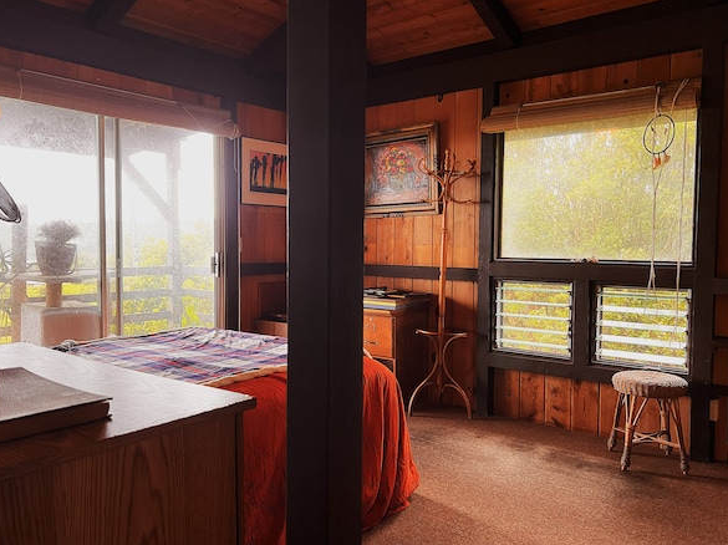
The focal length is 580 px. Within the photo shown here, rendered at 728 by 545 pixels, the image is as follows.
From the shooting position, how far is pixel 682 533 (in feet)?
7.87

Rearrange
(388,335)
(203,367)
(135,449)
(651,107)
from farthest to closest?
(388,335) → (651,107) → (203,367) → (135,449)

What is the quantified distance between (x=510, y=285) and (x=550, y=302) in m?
0.30

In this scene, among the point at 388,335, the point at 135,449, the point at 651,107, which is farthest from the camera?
the point at 388,335

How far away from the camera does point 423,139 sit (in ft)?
14.3

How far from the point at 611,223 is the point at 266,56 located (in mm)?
2703

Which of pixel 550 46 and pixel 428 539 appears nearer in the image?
pixel 428 539

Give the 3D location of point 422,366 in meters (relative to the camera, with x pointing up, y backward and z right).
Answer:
(-0.72, -4.40, 0.44)

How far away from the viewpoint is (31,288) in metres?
3.39

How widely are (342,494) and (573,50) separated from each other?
341cm

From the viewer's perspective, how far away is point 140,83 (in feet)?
12.3

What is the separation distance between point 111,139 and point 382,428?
2.63 m

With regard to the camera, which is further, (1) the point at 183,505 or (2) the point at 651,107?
(2) the point at 651,107

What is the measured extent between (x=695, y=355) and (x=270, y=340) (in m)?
2.37

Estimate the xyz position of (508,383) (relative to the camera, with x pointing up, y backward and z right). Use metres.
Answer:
(-0.78, -4.07, 1.01)

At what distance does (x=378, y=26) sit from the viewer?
4.18 meters

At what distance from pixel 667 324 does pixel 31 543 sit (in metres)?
3.43

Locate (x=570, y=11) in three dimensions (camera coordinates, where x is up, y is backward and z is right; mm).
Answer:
(1636, -3658, 1296)

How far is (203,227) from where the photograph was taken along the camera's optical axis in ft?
13.9

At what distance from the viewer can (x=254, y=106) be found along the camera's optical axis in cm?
447

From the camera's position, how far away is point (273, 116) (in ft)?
15.2

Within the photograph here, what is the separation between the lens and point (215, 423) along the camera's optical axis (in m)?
1.16

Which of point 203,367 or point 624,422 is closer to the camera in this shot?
point 203,367
